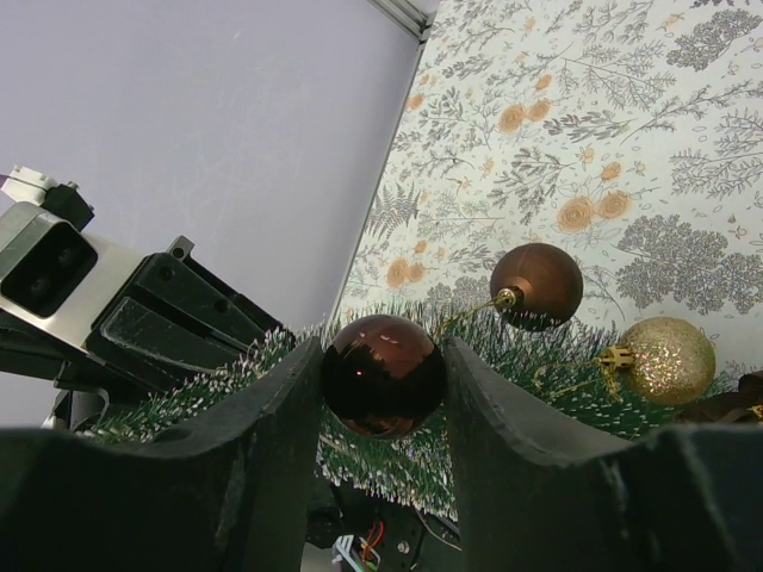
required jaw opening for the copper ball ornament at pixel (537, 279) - 5 cm
